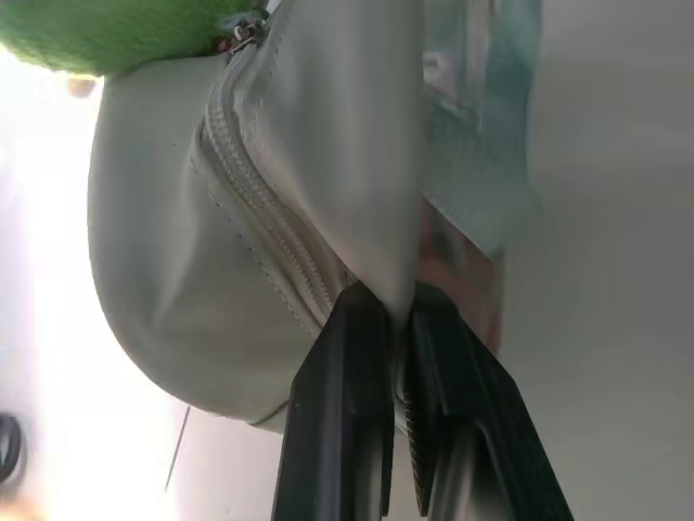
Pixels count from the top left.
Q: I want to know how far the spot at [378, 347] is from the camera. A rough figure will do.
A: approximately 0.07 meters
Q: Determine the distance from the spot at [261, 41] to the spot at [208, 290]. A rough figure will do.
A: approximately 0.06 meters
Q: How far is the spot at [88, 481] from me, looking through this camera? A rough figure will do.
A: approximately 0.28 meters
Q: I want to know how far the spot at [208, 290] is from the camera. A rough figure will do.
A: approximately 0.11 meters
Q: If I'm looking through this camera, how far away is the spot at [362, 275]? A rough figure will do.
A: approximately 0.08 meters
Q: I want to know how far the spot at [261, 41] is from the camera. A rough figure will do.
A: approximately 0.10 meters
